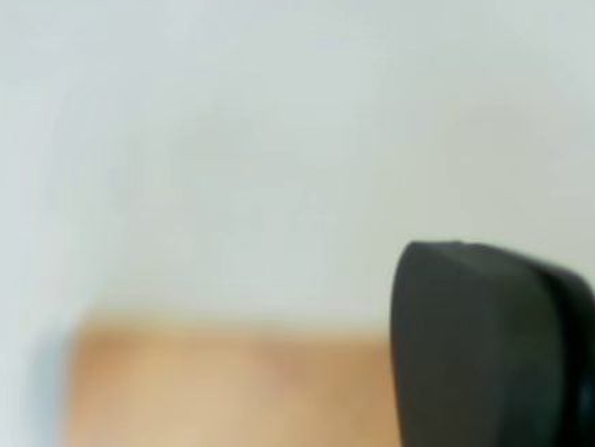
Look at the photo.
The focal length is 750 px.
the point at (x=441, y=15) depth estimate = 34.2 centimeters
the point at (x=477, y=29) camera range = 33.9 centimeters
estimated 3D distance, the point at (x=273, y=370) to the point at (x=466, y=167) = 11.2 centimeters
the point at (x=273, y=370) depth estimate = 22.1 centimeters
the point at (x=29, y=54) camera distance = 29.7 centimeters
the point at (x=590, y=131) depth estimate = 30.6 centimeters
the point at (x=466, y=167) depth value = 28.5 centimeters
